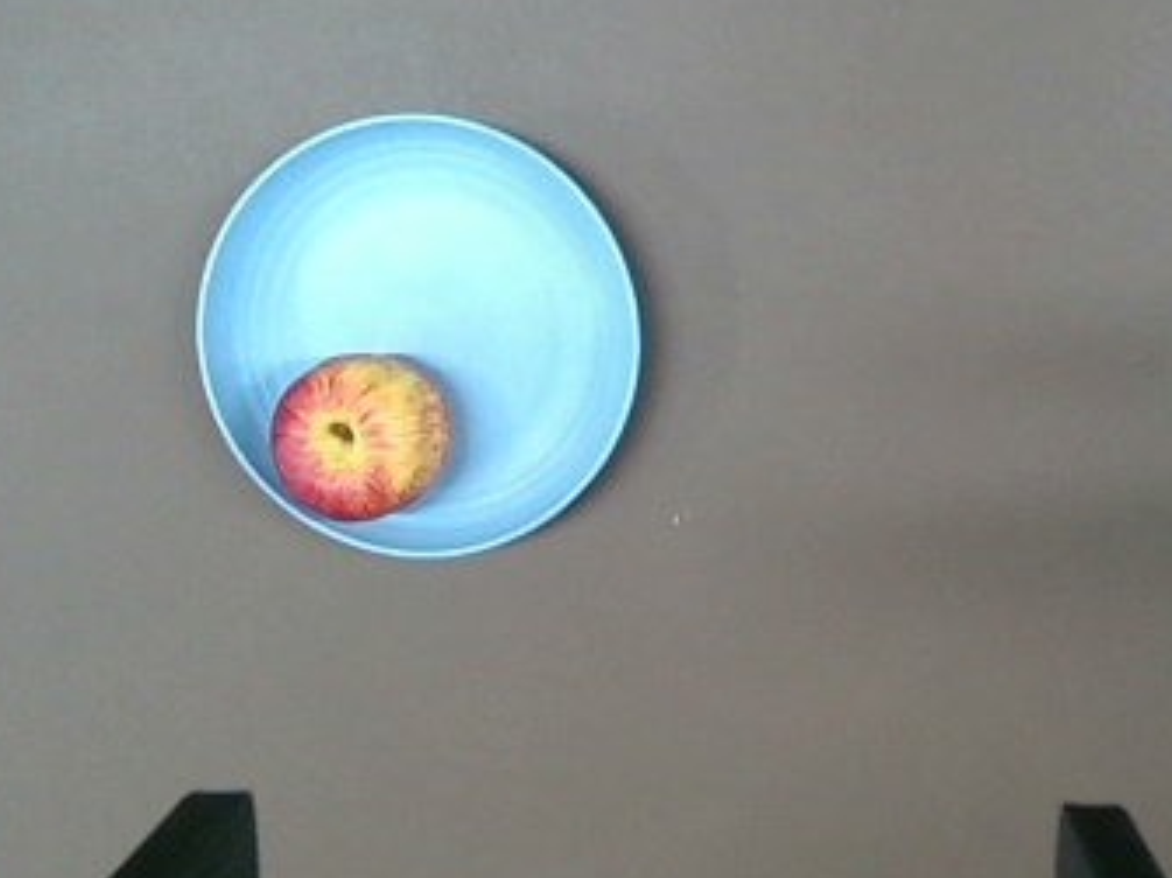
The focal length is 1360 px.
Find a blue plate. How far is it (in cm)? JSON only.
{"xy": [428, 239], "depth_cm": 61.7}
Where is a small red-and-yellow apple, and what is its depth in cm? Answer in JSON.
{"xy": [358, 439], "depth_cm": 57.5}
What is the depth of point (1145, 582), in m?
0.64
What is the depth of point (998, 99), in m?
0.61
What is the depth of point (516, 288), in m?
0.62
